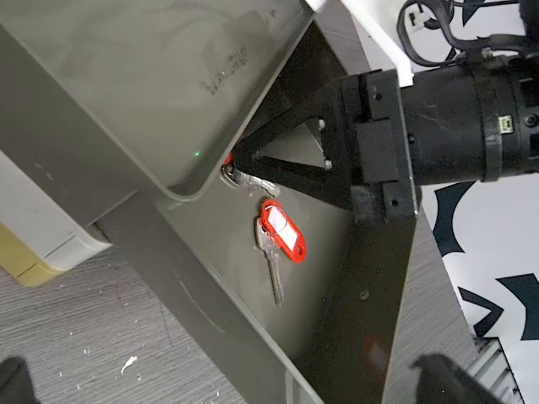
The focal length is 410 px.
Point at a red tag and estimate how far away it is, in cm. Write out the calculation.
Position in the image: (277, 223)
Endpoints: (262, 202), (303, 259)
Size in pixels = sqrt((303 - 262)**2 + (259 - 202)**2) = 70 px
Real size ~ 4.9 cm
Distance from the camera = focal length * real size / size in pixels = 410 * 4.9 / 70 = 28.7 cm
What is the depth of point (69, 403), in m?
0.290
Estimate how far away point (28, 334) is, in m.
0.290
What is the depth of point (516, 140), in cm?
18.0
